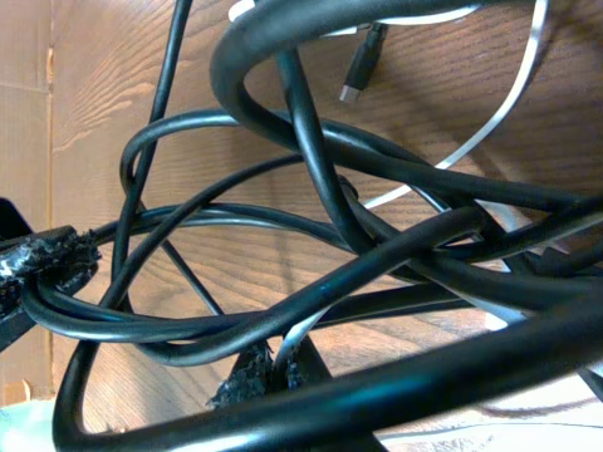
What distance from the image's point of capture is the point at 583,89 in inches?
5.08

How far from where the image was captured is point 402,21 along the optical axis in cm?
17.3

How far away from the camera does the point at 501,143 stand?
0.15 meters

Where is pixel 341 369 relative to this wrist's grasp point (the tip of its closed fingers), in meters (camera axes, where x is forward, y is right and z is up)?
(0.106, 0.027, -0.036)

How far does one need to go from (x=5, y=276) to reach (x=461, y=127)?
15.6cm

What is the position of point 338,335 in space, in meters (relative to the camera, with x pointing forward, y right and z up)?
(0.202, 0.018, -0.054)

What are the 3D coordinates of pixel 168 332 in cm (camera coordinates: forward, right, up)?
(9.1, -3.0, -2.4)

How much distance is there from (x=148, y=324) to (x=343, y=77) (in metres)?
0.15

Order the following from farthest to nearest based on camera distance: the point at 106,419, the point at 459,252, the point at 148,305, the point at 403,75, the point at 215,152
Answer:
the point at 106,419 → the point at 148,305 → the point at 215,152 → the point at 403,75 → the point at 459,252

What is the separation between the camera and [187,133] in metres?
0.32

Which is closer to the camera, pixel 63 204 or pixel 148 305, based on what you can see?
pixel 148 305

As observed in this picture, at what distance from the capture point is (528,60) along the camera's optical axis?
0.457 feet

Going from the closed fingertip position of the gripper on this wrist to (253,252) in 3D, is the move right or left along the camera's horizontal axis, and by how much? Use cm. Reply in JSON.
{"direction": "left", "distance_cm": 2.2}

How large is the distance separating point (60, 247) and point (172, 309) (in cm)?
25.0

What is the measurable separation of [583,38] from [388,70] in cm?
7.0

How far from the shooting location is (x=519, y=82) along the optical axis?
142 millimetres

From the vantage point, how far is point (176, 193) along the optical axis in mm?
336

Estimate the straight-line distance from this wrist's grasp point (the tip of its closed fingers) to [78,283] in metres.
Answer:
0.06

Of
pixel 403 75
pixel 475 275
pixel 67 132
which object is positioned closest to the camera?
pixel 475 275

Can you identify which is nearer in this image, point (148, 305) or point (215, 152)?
point (215, 152)

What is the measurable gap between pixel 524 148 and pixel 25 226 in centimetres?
21.9

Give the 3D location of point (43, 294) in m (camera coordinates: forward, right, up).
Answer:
(0.101, -0.068, -0.018)

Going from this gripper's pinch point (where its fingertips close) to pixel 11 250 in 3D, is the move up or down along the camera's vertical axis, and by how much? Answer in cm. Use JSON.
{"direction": "up", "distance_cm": 2.8}

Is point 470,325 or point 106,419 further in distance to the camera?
point 106,419

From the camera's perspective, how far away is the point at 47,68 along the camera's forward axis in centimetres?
73.3

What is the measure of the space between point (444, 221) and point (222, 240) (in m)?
0.21

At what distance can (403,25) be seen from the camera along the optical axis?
0.17 m
